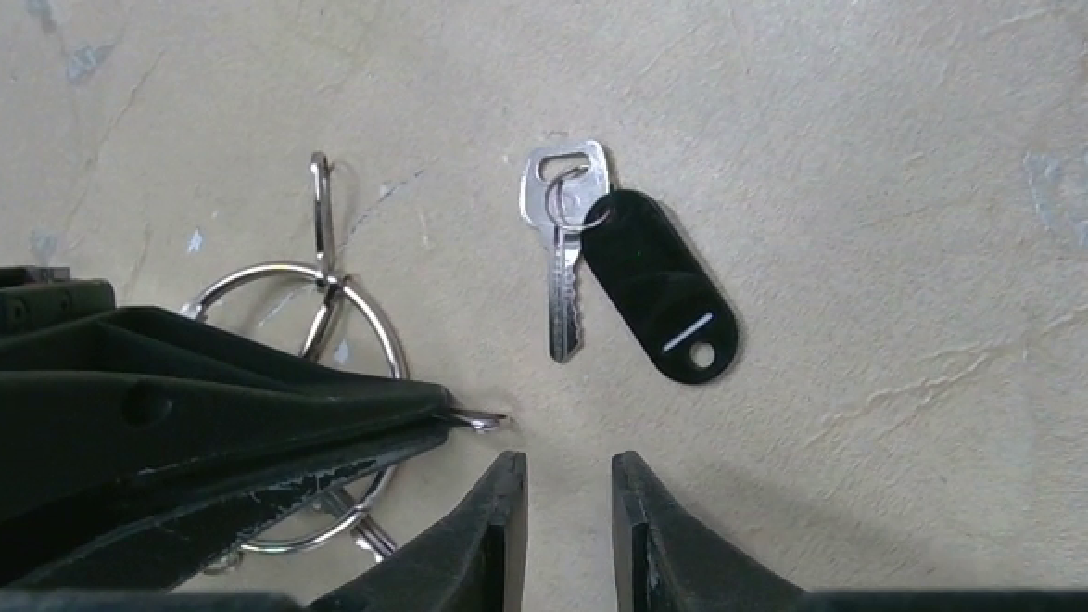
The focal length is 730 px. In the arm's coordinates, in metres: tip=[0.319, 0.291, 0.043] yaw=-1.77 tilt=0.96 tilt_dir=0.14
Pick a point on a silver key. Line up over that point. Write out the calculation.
Silver key: pixel (555, 206)
Where the gripper would land: (622, 451)
Error right in the image ~ -0.017 m
Error up in the image ~ 0.060 m
Image right, in the arm's axes = (cos(yaw), sin(yaw)) = (cos(-1.77), sin(-1.77)) = (-0.198, -0.980)
Image up, in the arm's axes = (-sin(yaw), cos(yaw)) = (0.980, -0.198)
Move = error right * image right + error up * image up = -0.017 * (-0.198, -0.980) + 0.060 * (0.980, -0.198) = (0.062, 0.005) m
Target = tip + move = (0.319, 0.291) + (0.062, 0.005) = (0.381, 0.296) m
Distance to move = sqrt(0.062**2 + 0.005**2) = 0.062 m
Already lined up (within 0.02 m)? 0.062 >= 0.02, so no
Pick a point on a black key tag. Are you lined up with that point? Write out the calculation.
Black key tag: pixel (642, 262)
Where the gripper would land: (622, 451)
Error right in the image ~ 0.007 m
Error up in the image ~ 0.044 m
Image right, in the arm's axes = (cos(yaw), sin(yaw)) = (cos(-1.77), sin(-1.77)) = (-0.198, -0.980)
Image up, in the arm's axes = (-sin(yaw), cos(yaw)) = (0.980, -0.198)
Move = error right * image right + error up * image up = 0.007 * (-0.198, -0.980) + 0.044 * (0.980, -0.198) = (0.042, -0.016) m
Target = tip + move = (0.319, 0.291) + (0.042, -0.016) = (0.361, 0.275) m
Distance to move = sqrt(0.042**2 + (-0.016)**2) = 0.045 m
Lined up (within 0.02 m)? 0.045 >= 0.02, so no
